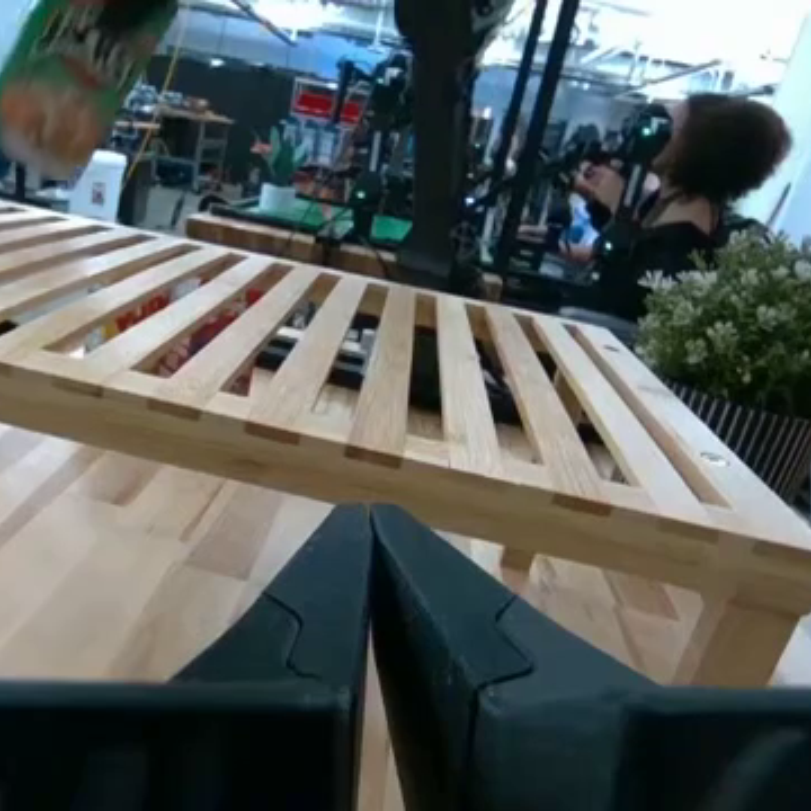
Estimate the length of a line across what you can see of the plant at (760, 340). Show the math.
Real span ≈ 13.1 cm
Endpoints: (752, 406), (773, 238)
Span in the image = sqrt((773 - 752)^2 + (406 - 238)^2) = 169 px
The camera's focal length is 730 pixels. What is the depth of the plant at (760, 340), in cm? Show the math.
Depth = focal length * real span / span in the image = 730 * 13.1 / 169 = 56.6 cm
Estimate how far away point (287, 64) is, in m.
3.937
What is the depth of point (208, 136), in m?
4.101
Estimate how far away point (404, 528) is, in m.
0.095
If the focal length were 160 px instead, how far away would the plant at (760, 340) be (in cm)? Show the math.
Depth = focal length * real span / span in the image = 160 * 13.1 / 169 = 12.4 cm
